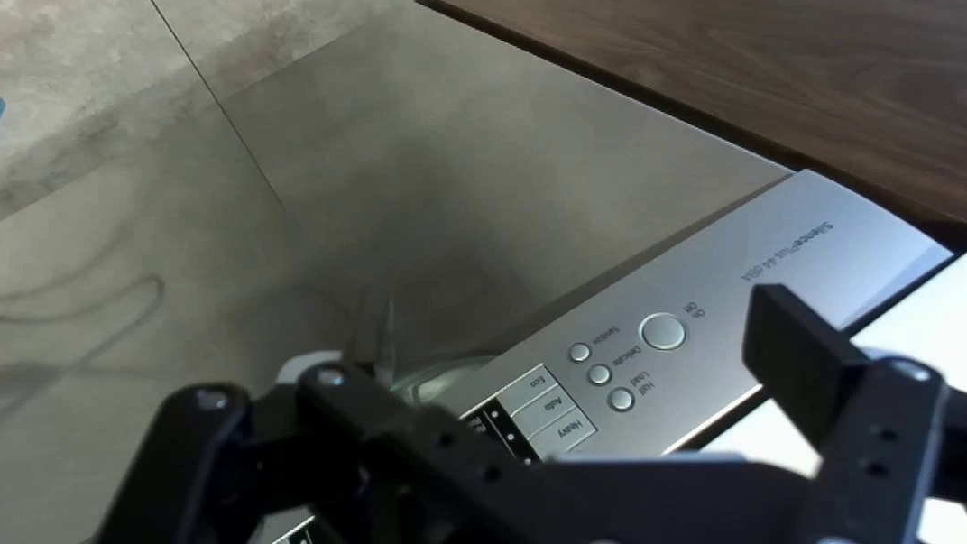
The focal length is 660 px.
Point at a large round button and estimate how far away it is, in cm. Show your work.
Pixel: (663, 330)
Opposite edges: (640, 331), (685, 331)
Size in pixels = 685 - 640 = 45 px
Physical size ~ 2.2 cm
Distance = focal length * physical size / size in pixels = 660 * 2.2 / 45 = 32.3 cm
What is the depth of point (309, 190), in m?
0.596
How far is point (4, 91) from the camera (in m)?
0.808
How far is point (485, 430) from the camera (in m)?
0.327
